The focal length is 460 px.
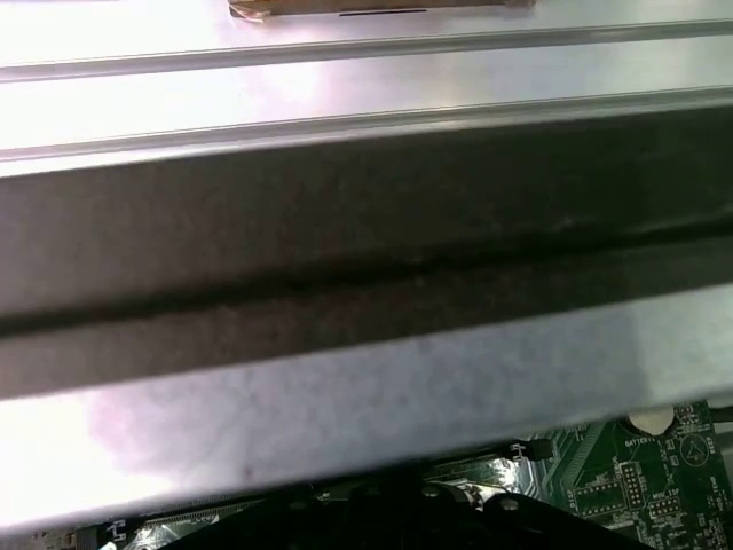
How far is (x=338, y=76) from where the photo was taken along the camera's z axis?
0.21 metres

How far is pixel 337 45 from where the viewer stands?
8.47 inches

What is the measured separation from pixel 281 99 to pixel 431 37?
0.265ft

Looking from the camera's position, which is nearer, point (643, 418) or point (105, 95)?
point (643, 418)

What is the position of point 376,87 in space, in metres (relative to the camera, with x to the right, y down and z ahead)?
(0.005, -0.090, 0.211)

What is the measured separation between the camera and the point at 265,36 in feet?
0.70

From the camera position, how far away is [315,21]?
0.22 meters

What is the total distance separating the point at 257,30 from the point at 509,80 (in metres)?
0.12

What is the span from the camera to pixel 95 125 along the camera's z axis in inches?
7.68

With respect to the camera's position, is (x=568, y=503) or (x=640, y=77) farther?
(x=640, y=77)

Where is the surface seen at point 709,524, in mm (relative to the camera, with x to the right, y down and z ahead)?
(136, 96, 177)

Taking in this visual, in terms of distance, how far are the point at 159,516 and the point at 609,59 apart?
0.934 ft

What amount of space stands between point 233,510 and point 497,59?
0.23m

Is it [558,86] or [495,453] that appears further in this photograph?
[558,86]

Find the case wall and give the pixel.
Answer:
(367, 229)

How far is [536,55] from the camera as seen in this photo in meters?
0.22

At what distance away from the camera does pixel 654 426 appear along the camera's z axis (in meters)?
0.18

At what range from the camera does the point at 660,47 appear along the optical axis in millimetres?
232
